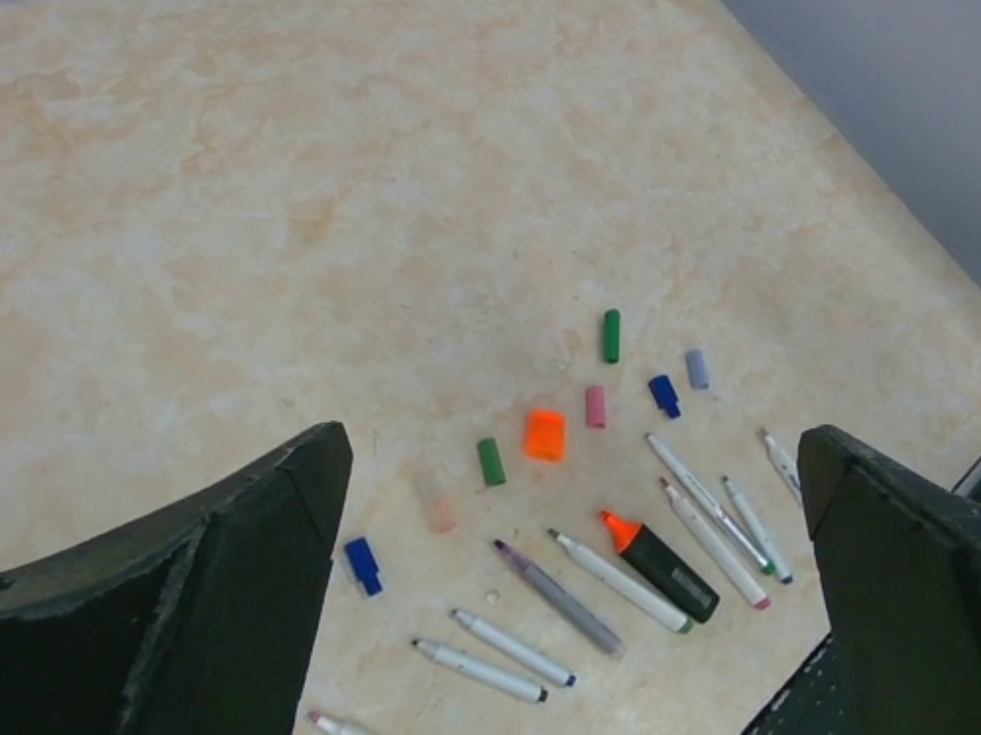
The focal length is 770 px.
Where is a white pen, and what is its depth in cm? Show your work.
Position in the image: (498, 639)
Opposite edges: (453, 611), (573, 683)
Apparent size = √((573 − 453)² + (683 − 611)²) = 140 px
Actual size ≈ 8.4 cm
Distance = focal length × actual size / apparent size = 770 × 8.4 / 140 = 46.2 cm
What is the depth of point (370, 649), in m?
0.437
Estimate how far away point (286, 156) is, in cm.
56.6
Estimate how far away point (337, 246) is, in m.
0.546
